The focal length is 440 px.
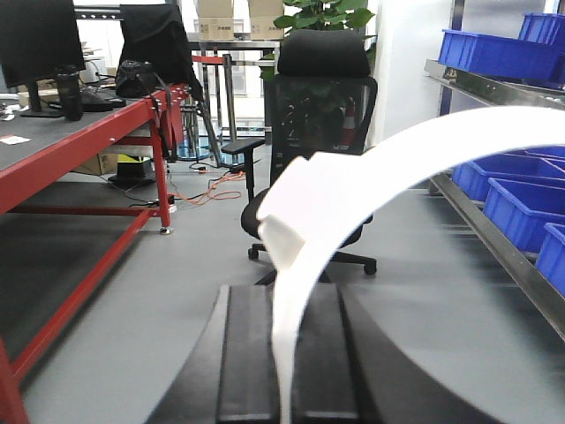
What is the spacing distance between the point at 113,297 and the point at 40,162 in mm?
764

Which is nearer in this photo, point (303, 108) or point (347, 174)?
point (347, 174)

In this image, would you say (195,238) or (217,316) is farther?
(195,238)

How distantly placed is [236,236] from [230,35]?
1645mm

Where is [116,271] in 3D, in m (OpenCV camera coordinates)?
(-0.782, 0.347, 2.070)

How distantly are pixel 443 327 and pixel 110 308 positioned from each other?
52.35 inches

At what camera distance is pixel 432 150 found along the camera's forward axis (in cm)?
8.8

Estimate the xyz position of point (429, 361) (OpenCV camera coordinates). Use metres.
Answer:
(0.501, 0.566, 1.529)

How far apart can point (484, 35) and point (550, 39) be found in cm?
39.4

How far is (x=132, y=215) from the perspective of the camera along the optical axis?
242.9 cm

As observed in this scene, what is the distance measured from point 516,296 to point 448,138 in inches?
81.03

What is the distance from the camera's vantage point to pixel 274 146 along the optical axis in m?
2.032

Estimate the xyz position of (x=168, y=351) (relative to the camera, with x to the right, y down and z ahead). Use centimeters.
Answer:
(-41.5, 55.1, 158.6)

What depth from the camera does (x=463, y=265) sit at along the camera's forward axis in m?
2.098

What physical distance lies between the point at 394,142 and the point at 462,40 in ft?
7.332

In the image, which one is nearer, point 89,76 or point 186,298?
point 186,298

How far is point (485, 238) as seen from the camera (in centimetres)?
172.8

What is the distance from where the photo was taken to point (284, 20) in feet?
10.267

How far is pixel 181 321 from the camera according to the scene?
1.728 m

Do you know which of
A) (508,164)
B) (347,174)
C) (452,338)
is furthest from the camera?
(508,164)

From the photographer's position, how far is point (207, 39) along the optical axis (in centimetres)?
324.9

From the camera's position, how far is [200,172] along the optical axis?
129.27 inches

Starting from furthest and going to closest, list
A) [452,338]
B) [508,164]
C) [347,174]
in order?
[508,164], [452,338], [347,174]
